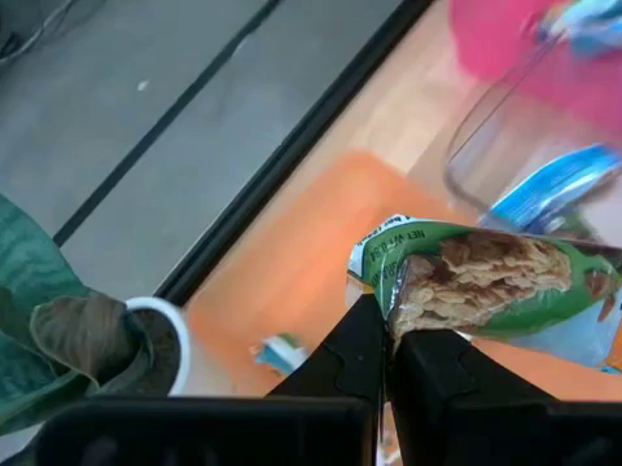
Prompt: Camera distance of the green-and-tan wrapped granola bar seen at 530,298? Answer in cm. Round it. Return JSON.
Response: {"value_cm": 10}

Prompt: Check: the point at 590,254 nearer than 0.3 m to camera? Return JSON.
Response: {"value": true}

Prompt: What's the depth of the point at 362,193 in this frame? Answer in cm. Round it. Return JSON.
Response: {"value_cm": 39}

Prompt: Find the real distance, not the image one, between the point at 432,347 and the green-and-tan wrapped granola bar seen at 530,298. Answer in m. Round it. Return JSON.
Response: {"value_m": 0.04}

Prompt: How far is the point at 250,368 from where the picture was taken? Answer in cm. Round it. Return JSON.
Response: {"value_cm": 35}

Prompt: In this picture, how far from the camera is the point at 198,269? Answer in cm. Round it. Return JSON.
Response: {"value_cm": 39}

